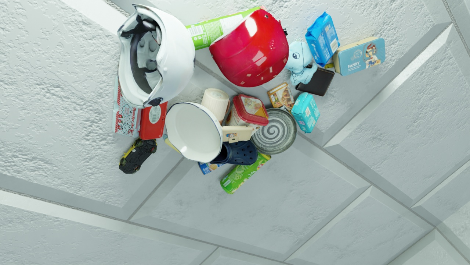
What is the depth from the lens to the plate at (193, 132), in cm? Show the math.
Edges: (193, 102), (193, 160)
True size across the line of sight ≈ 17.9 cm
Size in pixels = 160 - 102 = 58 px
Focal length ≈ 340 px
Depth = focal length × true size / size in pixels = 340 × 17.9 / 58 = 104.9 cm
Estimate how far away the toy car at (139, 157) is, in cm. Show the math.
Edges: (155, 139), (124, 173)
True size across the line of sight ≈ 14.8 cm
Size in pixels = √((155 - 124)² + (173 - 139)²) = 46 px
Depth = focal length × true size / size in pixels = 340 × 14.8 / 46 = 109.4 cm
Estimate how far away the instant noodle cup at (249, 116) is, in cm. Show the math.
Edges: (230, 109), (268, 121)
True size across the line of sight ≈ 13.3 cm
Size in pixels = √((268 - 230)² + (121 - 109)²) = 40 px
Depth = focal length × true size / size in pixels = 340 × 13.3 / 40 = 113.0 cm
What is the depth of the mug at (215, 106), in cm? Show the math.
Edges: (208, 88), (221, 125)
True size across the line of sight ≈ 12.3 cm
Size in pixels = √((221 - 208)² + (125 - 88)²) = 39 px
Depth = focal length × true size / size in pixels = 340 × 12.3 / 39 = 107.2 cm
